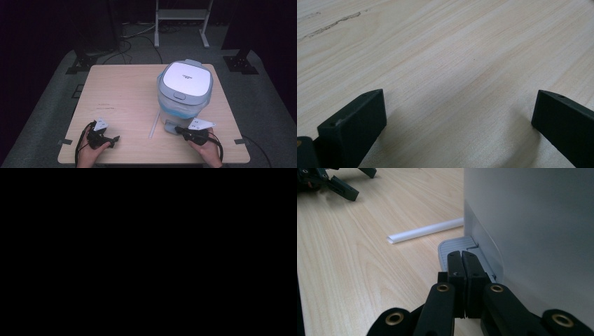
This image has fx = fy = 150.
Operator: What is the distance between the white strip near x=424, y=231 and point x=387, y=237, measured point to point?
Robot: approx. 51 millimetres
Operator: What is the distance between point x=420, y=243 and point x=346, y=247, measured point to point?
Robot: approx. 97 millimetres
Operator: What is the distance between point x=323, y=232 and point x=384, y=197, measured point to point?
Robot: approx. 113 millimetres
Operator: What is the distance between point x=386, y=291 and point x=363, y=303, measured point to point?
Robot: approx. 24 millimetres
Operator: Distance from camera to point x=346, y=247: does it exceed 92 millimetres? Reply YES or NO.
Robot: YES
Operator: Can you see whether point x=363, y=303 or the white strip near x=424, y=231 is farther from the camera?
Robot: the white strip near x=424, y=231
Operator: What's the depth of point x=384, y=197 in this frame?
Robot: approx. 279 millimetres
